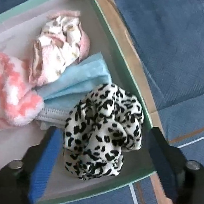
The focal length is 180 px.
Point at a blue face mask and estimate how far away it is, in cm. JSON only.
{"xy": [78, 83], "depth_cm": 16.4}
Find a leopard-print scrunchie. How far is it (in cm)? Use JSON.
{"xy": [101, 133], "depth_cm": 11.7}
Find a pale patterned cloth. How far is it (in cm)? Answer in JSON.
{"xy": [57, 45], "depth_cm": 16.7}
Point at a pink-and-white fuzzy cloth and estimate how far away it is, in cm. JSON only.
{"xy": [2, 81], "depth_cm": 14.6}
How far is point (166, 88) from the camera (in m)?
0.170
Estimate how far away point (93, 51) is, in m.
0.191
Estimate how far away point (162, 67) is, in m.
0.177
